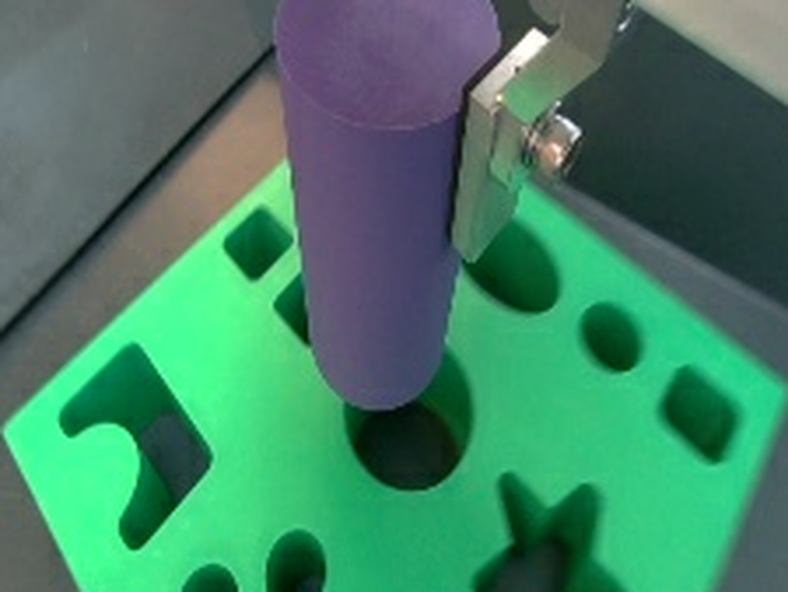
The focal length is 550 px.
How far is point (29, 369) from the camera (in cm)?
29.0
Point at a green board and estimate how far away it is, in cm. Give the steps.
Pixel: (225, 523)
Opposite edges: (8, 432), (775, 432)
Size in the image = 775 - 8 = 767 px
Physical size ~ 30.8 cm
Distance = focal length * physical size / size in the image = 550 * 30.8 / 767 = 22.1 cm
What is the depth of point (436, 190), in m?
0.123
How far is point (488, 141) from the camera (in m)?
0.111
